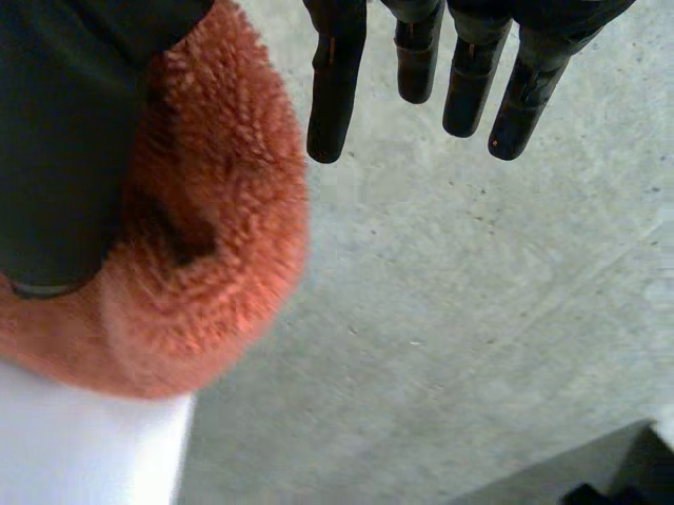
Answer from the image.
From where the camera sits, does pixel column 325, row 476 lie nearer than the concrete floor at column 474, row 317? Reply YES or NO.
NO.
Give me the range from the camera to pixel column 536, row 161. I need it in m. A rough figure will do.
~0.55 m.
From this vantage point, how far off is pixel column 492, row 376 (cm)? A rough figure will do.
~74 cm.
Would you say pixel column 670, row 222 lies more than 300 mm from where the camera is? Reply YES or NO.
YES.
